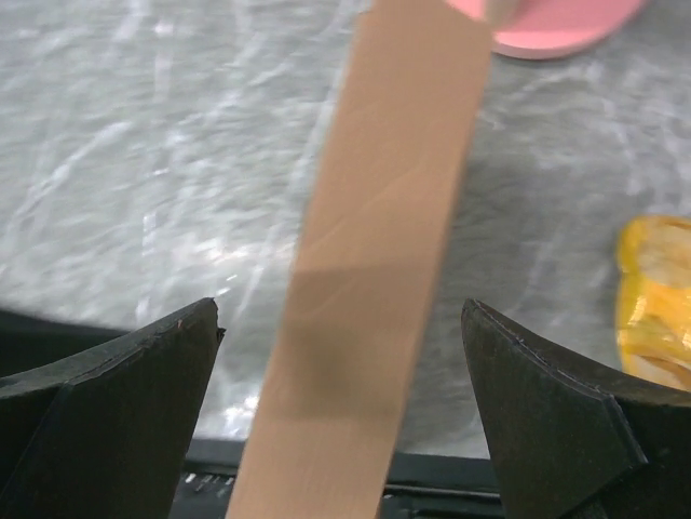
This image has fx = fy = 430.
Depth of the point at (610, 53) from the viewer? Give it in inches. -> 14
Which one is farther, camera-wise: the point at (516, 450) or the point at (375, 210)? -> point at (375, 210)
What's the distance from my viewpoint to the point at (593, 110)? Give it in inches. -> 14
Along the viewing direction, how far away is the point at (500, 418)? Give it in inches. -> 4
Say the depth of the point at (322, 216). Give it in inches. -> 7
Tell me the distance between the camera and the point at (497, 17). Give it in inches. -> 13
